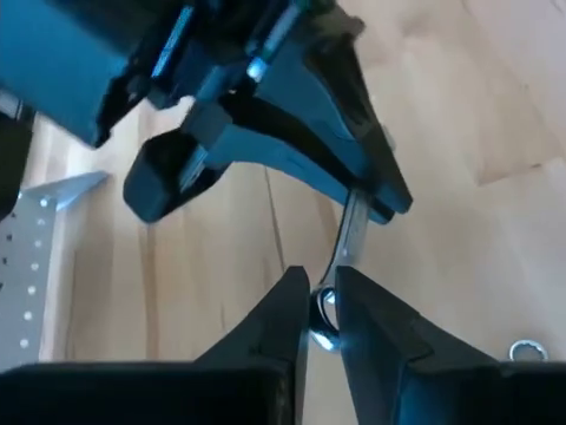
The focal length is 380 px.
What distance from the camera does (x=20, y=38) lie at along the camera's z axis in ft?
0.32

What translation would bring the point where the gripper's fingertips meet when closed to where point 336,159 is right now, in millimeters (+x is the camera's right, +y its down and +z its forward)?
(10, -41, 44)

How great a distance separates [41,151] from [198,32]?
19.10 inches

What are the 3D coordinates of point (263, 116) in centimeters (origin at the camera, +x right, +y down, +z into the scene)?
(-0.8, -3.8, 15.1)

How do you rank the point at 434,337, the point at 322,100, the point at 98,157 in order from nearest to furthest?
the point at 434,337
the point at 322,100
the point at 98,157

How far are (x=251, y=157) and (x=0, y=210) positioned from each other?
220mm

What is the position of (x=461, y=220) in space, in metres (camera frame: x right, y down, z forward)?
(0.100, 0.004, 0.212)

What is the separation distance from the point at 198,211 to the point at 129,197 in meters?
0.14

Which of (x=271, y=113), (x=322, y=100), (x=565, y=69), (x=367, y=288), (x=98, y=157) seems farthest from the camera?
(x=98, y=157)

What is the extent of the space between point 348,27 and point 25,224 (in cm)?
38.5

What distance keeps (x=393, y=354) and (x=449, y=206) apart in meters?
0.18

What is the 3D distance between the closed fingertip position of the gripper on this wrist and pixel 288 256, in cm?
15.2

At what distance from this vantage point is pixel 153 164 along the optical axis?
0.553 feet

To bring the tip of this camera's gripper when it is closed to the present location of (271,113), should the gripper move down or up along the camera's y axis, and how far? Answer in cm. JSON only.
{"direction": "up", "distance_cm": 5.9}

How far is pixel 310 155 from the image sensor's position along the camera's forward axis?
0.15 m

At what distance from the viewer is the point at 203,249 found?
0.30 metres

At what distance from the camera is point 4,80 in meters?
0.11

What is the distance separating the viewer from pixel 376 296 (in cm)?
8.3

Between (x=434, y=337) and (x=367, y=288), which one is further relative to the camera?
(x=367, y=288)

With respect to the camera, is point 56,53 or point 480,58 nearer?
point 56,53

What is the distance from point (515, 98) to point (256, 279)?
7.77 inches

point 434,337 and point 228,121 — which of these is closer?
point 434,337

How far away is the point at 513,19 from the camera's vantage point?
0.24 metres

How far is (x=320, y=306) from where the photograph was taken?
0.10 metres

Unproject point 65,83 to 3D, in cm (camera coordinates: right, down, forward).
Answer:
(-5.9, -3.5, 10.4)

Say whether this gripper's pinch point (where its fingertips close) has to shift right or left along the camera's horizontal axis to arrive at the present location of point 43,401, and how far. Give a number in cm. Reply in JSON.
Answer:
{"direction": "left", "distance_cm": 3.4}

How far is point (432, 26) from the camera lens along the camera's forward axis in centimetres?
26.9
